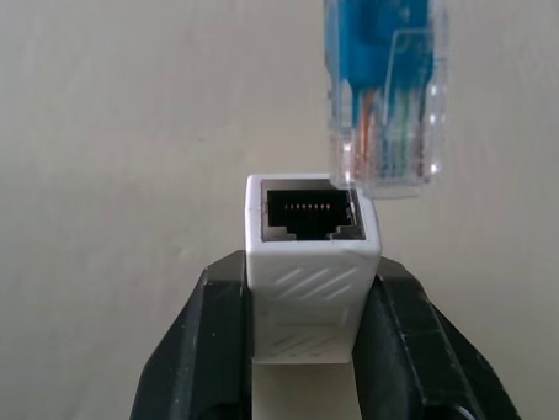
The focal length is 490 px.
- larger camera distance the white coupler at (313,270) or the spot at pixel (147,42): The spot at pixel (147,42).
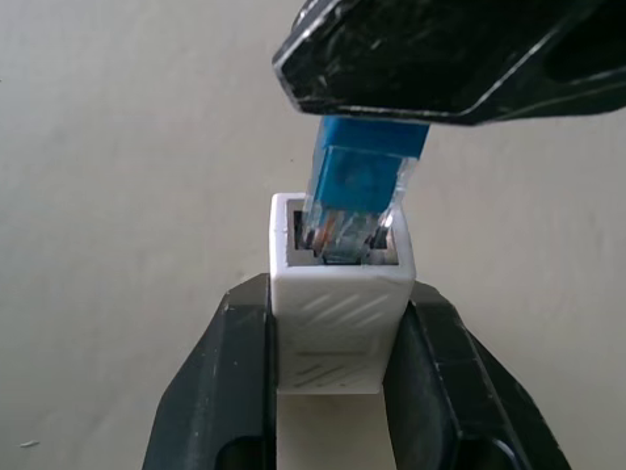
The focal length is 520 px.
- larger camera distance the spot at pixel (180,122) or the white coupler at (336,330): The spot at pixel (180,122).
